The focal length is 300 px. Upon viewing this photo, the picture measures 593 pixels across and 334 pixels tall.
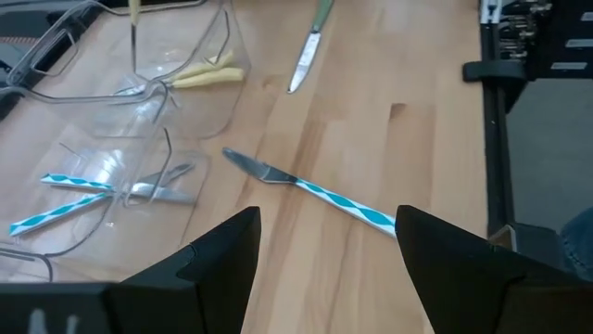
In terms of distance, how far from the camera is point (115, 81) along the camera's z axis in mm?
492

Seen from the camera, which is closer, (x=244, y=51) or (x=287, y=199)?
(x=287, y=199)

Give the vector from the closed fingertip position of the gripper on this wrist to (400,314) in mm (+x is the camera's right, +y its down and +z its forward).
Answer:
(67, 90, 116)

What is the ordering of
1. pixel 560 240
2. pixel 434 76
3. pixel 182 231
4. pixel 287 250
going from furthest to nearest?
1. pixel 434 76
2. pixel 182 231
3. pixel 287 250
4. pixel 560 240

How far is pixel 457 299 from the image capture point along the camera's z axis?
7.2cm

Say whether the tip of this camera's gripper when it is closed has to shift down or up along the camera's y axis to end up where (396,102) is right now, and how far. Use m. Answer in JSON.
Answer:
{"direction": "up", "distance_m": 0.095}

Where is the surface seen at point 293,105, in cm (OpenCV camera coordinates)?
(-0.7, -8.0, 37.1)

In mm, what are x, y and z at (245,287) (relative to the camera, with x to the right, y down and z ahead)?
(-16, 34, 88)

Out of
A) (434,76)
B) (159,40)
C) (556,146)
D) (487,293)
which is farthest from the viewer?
(556,146)

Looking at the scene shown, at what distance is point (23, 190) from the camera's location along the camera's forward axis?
38.9cm

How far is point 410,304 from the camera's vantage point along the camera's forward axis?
227 millimetres

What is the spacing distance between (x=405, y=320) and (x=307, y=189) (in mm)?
139

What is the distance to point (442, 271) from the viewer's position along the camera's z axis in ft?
0.254

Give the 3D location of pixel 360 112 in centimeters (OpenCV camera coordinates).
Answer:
(7.1, -6.5, 34.2)

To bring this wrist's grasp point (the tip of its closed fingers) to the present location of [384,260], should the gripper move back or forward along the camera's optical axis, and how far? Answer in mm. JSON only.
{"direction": "forward", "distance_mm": 140}

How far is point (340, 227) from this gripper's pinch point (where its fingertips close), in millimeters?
169

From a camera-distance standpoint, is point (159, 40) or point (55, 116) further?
point (159, 40)

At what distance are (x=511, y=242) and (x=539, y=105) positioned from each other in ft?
3.804

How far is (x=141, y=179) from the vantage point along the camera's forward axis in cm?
35.7

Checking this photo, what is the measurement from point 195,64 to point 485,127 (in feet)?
1.288

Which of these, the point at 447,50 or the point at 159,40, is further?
the point at 159,40

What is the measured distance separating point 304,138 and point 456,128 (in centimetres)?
15.8

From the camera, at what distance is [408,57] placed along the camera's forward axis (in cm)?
37.4

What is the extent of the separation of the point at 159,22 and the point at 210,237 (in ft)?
2.055

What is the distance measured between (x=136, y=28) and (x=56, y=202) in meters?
0.380

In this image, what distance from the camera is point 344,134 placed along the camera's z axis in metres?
0.330

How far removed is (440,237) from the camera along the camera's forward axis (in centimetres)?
7.8
